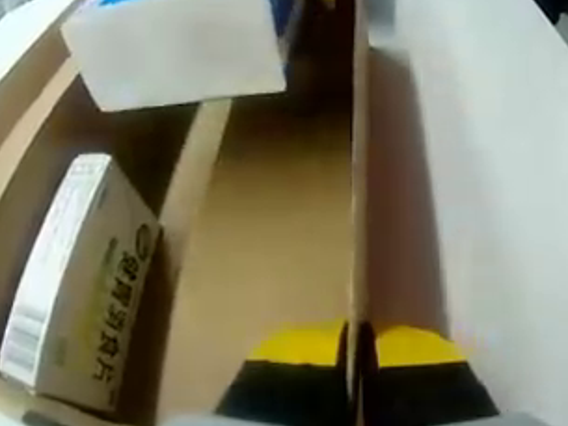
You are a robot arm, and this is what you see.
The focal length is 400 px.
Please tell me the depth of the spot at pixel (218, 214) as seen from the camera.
222 mm.

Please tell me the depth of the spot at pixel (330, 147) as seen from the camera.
228 mm.

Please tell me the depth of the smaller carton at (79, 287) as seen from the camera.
157 mm.

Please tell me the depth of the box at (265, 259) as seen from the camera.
197 mm.

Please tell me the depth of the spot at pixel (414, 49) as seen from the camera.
273 mm.

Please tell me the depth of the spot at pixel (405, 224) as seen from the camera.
197 mm.

